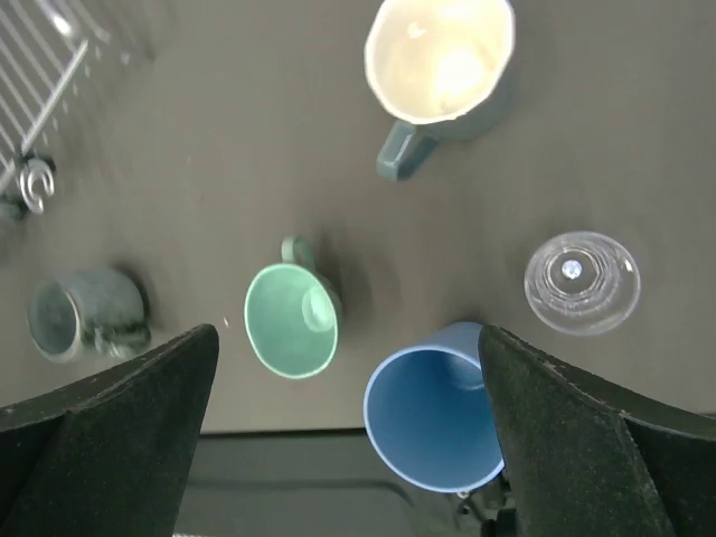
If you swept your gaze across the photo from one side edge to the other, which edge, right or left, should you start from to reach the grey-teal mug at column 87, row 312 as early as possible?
left
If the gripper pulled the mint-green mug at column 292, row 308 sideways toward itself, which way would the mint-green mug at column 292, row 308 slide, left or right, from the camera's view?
right
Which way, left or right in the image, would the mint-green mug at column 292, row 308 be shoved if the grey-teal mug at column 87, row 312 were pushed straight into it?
right
